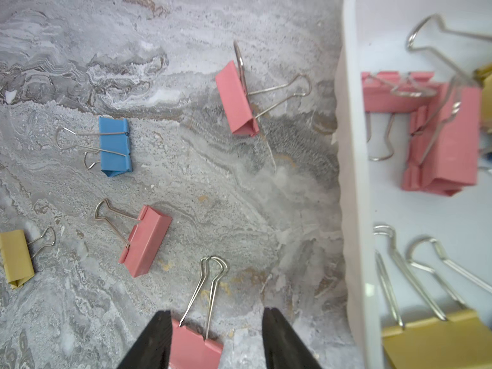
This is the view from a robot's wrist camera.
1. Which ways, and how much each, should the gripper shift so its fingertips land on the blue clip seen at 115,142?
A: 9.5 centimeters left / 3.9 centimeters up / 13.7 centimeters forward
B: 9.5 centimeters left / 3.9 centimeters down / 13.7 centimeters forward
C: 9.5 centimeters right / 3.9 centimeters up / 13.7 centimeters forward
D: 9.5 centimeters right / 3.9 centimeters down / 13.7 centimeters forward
A
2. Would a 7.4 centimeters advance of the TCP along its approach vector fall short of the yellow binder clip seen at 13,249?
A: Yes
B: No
A
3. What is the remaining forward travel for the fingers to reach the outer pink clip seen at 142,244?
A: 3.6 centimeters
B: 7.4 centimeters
B
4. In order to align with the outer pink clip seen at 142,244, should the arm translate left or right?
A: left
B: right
A
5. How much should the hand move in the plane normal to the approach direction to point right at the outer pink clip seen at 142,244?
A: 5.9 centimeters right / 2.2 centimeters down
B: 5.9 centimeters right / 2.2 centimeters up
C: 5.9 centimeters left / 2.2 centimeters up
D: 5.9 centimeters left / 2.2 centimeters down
D
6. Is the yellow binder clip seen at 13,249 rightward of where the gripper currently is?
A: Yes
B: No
B
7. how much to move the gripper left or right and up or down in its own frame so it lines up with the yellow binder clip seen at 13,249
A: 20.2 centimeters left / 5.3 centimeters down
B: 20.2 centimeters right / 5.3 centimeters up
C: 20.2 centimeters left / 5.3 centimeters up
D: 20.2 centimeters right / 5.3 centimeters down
A
